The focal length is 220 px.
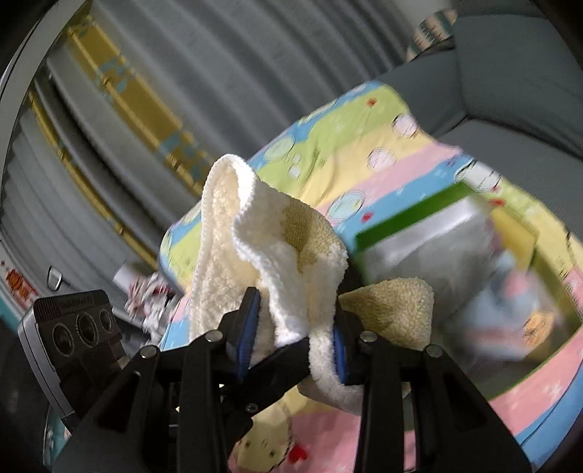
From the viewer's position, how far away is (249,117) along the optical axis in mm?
917

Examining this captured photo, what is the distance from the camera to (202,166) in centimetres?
101.4

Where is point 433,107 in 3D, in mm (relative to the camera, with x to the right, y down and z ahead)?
(434, -404, 499)

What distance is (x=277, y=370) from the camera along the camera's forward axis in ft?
0.255

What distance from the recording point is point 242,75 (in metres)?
0.803

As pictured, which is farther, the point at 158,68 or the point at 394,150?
the point at 158,68

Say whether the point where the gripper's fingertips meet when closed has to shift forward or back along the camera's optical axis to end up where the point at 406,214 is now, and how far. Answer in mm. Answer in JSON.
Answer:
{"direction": "forward", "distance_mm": 168}

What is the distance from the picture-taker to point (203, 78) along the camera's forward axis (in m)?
0.781

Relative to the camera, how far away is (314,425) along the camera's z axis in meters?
0.211

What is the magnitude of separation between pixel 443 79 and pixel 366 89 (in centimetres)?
29.0

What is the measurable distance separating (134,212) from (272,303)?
1334 mm

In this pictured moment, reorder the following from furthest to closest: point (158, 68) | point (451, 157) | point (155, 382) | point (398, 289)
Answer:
1. point (158, 68)
2. point (451, 157)
3. point (398, 289)
4. point (155, 382)

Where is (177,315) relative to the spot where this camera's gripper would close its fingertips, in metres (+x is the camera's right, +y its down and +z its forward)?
(-0.405, 0.232, 0.548)

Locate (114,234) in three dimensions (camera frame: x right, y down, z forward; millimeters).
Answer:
(-1164, -24, 1120)

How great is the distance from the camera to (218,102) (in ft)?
2.815

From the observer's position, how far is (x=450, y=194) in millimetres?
270

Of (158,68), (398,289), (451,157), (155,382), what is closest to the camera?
(155,382)

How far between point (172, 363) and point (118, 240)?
1.546 meters

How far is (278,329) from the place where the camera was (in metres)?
0.090

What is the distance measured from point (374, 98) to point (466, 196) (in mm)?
423

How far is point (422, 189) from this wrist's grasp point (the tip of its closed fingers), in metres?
0.396

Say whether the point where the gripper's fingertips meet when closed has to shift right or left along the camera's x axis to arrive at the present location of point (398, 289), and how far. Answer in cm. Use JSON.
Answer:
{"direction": "right", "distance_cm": 5.8}

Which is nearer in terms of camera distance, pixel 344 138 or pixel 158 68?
pixel 344 138

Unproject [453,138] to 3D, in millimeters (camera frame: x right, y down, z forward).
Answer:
(453, -285, 465)

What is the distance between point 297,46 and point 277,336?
1.141 m

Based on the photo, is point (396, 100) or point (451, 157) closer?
point (451, 157)

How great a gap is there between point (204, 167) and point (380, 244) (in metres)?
0.974
